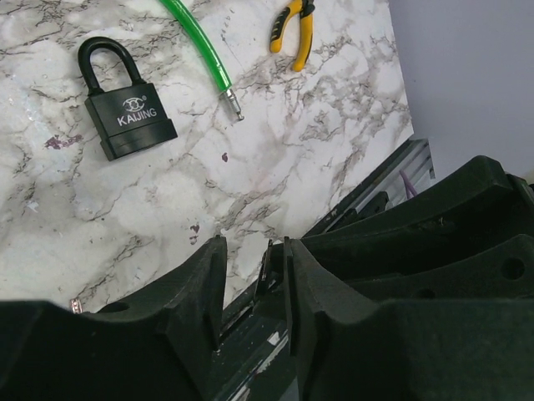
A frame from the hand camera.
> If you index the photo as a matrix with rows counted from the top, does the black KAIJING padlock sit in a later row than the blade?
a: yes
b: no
b
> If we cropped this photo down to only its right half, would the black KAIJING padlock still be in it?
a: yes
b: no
b
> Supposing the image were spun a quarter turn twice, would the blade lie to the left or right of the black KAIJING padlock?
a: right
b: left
b
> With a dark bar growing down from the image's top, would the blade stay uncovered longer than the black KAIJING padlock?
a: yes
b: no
a
